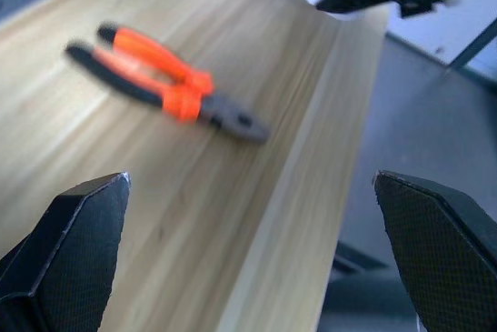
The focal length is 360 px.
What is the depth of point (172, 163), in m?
0.243
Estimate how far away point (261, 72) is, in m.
0.323
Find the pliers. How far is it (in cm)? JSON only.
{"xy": [190, 99], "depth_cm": 25.3}
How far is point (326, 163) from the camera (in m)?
0.284
